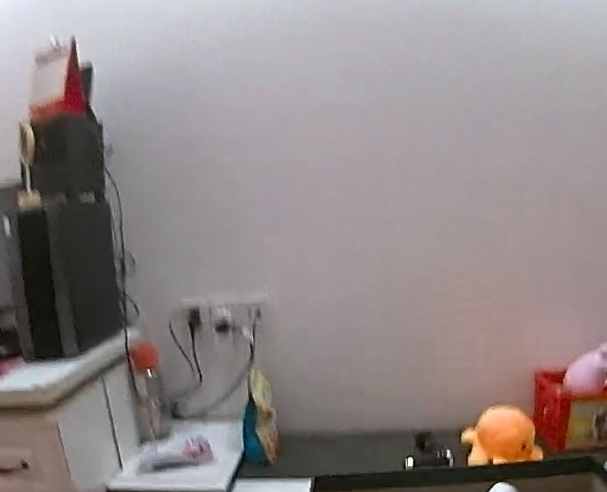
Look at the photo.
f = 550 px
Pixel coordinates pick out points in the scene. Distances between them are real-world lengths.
[request] I'm wondering how far point (266, 13) is from point (167, 9).
[reply] About 0.29 metres.
[request] What's the distance to point (266, 13) from the camera position?
[reply] Somewhere near 1.43 metres.
[request] Please tell me the depth of point (196, 216) as seen from the camera.
[reply] I'd say 1.47 metres.
[request] Camera-to-point (308, 396) range?
[reply] It's about 1.46 metres away.
[request] Report the depth value at point (167, 9).
[reply] Approximately 1.46 metres.
[request] Point (139, 194) closer than point (584, 399)?
[reply] Nope
[request] Give the 3D distance separating point (139, 194) and point (584, 399).
[reply] Estimated: 1.29 metres.
